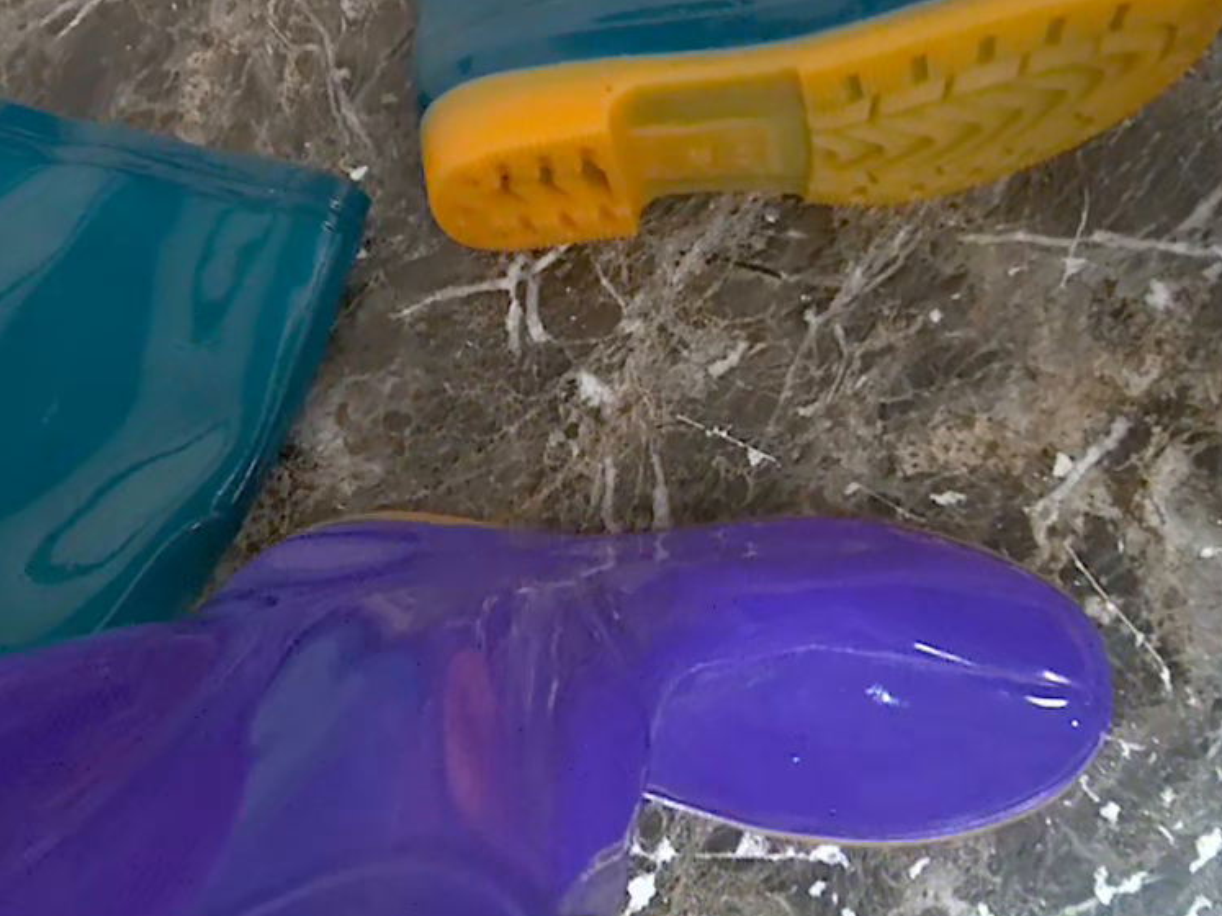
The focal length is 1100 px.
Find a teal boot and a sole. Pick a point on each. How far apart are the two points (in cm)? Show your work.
Teal boot: at (116, 300), depth ≈ 38.2 cm
Sole: at (902, 108), depth ≈ 31.8 cm
Gap across the image ≈ 25.6 cm
Depth gap = 38.2 - 31.8 = 6.4 cm
Distance = √(gap across the image² + depth gap²) = √(25.6² + 6.4²) = 26.4 cm
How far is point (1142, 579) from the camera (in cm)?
33.0
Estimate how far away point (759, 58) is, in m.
0.319
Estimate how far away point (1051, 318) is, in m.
0.355
